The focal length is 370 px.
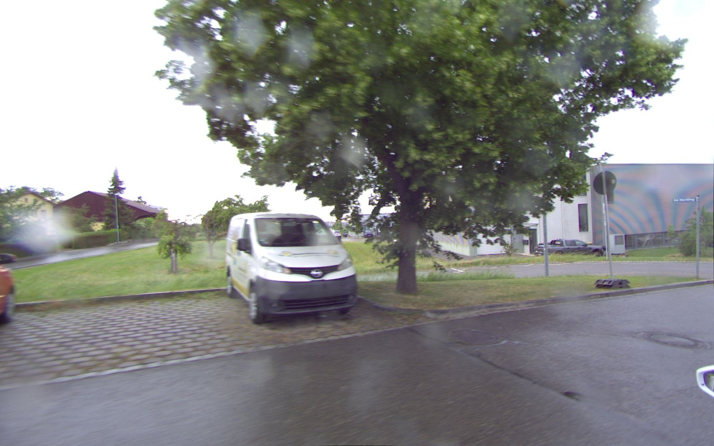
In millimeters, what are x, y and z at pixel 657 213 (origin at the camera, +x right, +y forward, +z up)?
(30688, 37780, 1211)

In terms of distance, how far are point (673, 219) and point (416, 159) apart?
151ft

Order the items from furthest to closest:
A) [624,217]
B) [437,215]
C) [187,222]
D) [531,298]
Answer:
[624,217], [187,222], [531,298], [437,215]

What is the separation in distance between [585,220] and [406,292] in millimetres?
35734

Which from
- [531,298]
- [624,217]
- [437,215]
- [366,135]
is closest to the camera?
[366,135]

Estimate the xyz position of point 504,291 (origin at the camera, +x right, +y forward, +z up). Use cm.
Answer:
(323, 821, -142)

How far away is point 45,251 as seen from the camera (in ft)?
148

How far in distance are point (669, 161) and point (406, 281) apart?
145 feet

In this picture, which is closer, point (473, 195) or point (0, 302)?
point (473, 195)

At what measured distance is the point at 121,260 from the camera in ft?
111

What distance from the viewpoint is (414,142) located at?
5297 mm

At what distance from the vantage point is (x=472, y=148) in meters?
5.53

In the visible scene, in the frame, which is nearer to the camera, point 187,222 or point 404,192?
point 404,192

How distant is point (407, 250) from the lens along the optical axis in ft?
26.9

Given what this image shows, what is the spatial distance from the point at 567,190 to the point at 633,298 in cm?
262

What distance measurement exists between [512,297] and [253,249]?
502 cm

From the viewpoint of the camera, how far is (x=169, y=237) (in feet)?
99.3

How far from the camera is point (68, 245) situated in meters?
52.1

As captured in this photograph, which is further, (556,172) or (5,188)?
(5,188)

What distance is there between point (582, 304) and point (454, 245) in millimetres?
36465

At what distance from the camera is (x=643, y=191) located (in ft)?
122

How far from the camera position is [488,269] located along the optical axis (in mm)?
12482

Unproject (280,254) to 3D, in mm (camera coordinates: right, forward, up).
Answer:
(-1242, 5707, -424)
